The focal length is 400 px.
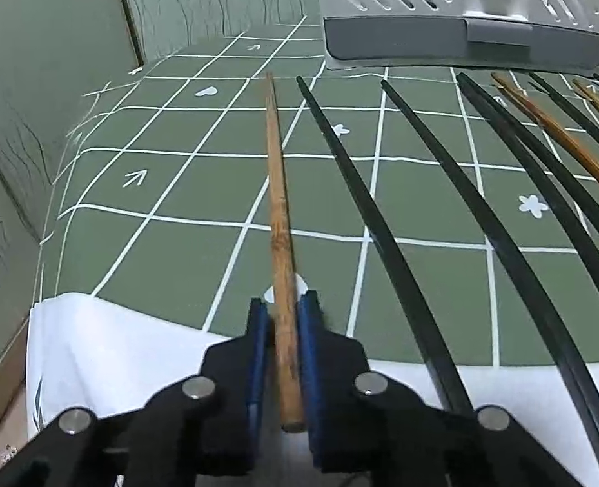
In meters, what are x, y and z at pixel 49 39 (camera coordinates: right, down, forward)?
(-0.442, -0.356, 0.532)

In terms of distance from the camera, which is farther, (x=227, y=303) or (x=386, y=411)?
(x=227, y=303)

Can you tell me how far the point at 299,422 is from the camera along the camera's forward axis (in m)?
0.096

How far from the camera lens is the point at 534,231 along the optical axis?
5.52 inches

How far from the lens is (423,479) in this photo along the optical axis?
2.18 inches

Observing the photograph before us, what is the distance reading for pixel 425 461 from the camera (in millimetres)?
59

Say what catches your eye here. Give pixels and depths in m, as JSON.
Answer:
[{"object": "worktop", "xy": [176, 200], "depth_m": 0.177}, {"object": "wooden chopstick", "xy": [280, 200], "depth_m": 0.164}]

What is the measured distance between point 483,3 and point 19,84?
66.4cm

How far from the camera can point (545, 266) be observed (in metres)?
0.129

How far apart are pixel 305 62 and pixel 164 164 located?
0.489 ft

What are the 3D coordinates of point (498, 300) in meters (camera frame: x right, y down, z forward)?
(0.068, 0.020, 0.123)

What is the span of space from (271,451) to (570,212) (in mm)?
150

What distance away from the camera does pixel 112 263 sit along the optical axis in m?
0.152

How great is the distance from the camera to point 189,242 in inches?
6.18

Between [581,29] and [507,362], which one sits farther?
[581,29]

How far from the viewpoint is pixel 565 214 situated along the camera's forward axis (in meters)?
0.143

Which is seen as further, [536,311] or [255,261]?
[255,261]

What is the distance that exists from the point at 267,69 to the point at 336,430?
0.269 metres
